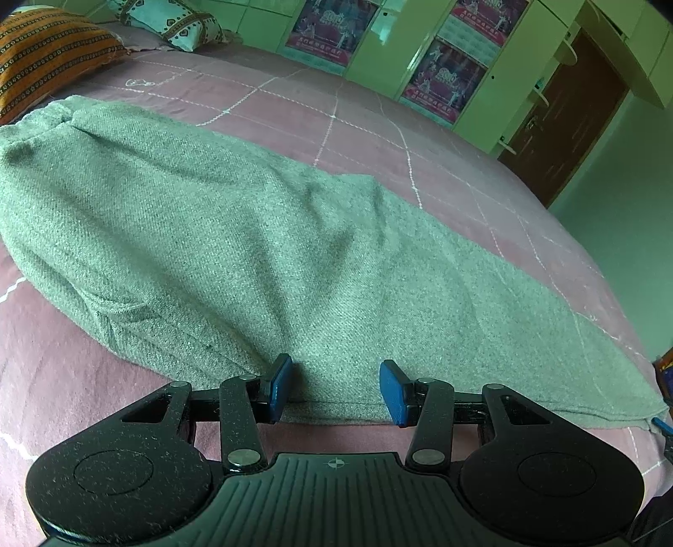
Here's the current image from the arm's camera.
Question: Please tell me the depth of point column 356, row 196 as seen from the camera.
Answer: approx. 11.5 in

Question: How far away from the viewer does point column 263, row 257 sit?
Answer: approx. 7.5 in

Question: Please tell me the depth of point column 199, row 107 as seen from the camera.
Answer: approx. 14.3 in

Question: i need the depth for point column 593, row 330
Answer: approx. 15.2 in

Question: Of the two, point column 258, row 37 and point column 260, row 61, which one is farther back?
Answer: point column 258, row 37

